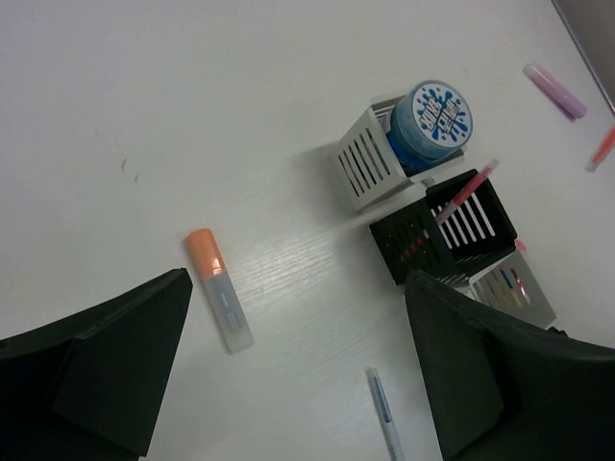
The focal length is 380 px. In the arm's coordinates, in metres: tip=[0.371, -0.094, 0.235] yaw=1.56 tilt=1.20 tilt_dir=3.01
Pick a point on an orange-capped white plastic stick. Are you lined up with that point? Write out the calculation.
Orange-capped white plastic stick: pixel (204, 250)
Going straight down, the gripper lands at: (233, 320)
Offset right in the image: about -0.032 m
Offset up in the image: about 0.062 m
Image right, in the arm's axes = (cos(yaw), sin(yaw)) = (cos(1.56), sin(1.56)) = (0.011, 1.000)
Image up, in the arm's axes = (-sin(yaw), cos(yaw)) = (-1.000, 0.011)
Move = offset right * image right + offset up * image up = -0.032 * (0.011, 1.000) + 0.062 * (-1.000, 0.011) = (-0.062, -0.031) m
Goal = tip + move = (0.371, -0.094) + (-0.062, -0.031) = (0.309, -0.125) m
Distance to move = sqrt((-0.062)^2 + (-0.031)^2) = 0.069 m
Lined up (within 0.02 m)? 0.069 >= 0.02, so no
